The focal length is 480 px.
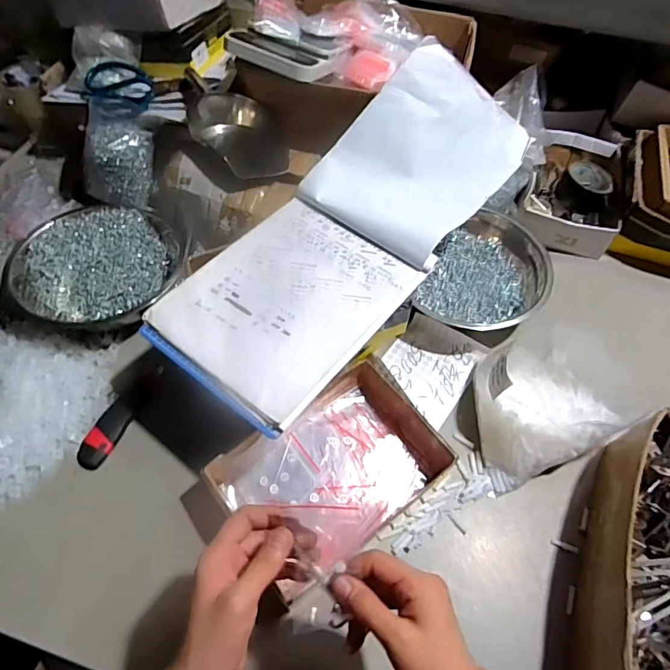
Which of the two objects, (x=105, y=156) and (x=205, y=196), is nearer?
(x=205, y=196)

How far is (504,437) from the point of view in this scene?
0.595 metres

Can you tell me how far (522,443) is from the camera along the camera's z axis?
0.587 meters

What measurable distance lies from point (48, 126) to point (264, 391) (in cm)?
79.5

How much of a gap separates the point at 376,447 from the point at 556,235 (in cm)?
49.0

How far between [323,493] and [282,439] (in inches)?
3.17

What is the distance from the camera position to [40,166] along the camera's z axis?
35.91 inches

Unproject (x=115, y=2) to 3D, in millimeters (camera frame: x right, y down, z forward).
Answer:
(-357, -541, 780)

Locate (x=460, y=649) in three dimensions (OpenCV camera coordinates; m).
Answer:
(0.093, 0.235, 0.358)

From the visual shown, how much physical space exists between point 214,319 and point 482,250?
479 millimetres

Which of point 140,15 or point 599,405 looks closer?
point 599,405

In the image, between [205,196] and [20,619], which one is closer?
[20,619]

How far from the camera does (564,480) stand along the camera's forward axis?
0.617m

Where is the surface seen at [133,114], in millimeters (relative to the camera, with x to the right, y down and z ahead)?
(-333, -365, 792)

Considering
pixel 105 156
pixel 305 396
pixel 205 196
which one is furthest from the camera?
pixel 105 156

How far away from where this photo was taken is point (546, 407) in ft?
1.958

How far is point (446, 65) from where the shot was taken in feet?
2.044

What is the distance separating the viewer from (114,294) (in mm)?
721

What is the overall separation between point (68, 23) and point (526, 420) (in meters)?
0.983

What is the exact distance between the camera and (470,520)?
589 millimetres

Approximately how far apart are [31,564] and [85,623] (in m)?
0.094

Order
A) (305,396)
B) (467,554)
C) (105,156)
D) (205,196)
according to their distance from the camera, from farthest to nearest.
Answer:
(105,156), (205,196), (467,554), (305,396)

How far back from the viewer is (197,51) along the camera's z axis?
841 millimetres
